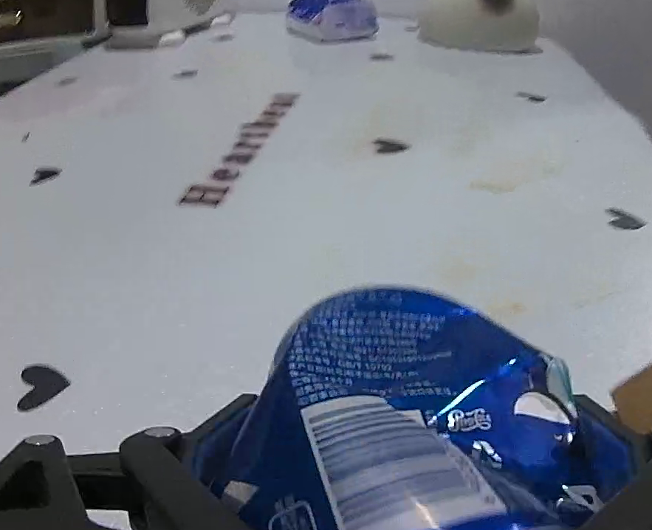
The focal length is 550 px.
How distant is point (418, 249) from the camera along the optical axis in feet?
0.923

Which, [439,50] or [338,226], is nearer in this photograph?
[338,226]

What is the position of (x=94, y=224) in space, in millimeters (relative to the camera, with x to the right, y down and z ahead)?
(-137, -24, 303)

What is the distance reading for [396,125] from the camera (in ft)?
1.422

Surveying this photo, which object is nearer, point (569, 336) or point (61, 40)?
point (569, 336)

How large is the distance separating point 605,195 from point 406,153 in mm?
144

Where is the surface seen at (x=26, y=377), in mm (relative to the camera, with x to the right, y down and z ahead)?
(-126, 45, 201)

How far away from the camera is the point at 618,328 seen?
22.7 cm

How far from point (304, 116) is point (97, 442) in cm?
33.2

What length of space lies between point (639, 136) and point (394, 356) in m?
0.447

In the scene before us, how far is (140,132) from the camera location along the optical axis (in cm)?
42.1

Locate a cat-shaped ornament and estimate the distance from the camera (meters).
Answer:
[482, 12], 0.667 meters

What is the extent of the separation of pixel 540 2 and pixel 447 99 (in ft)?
1.638

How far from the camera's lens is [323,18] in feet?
2.224

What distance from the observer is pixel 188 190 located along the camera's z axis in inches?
13.16

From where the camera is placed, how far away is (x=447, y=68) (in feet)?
1.998

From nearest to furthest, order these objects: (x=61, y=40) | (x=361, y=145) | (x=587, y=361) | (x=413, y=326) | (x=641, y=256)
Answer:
1. (x=413, y=326)
2. (x=587, y=361)
3. (x=641, y=256)
4. (x=361, y=145)
5. (x=61, y=40)

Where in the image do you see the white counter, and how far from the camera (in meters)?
(195, 254), 0.276 meters

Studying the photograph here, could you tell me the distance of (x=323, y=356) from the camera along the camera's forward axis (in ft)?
0.431
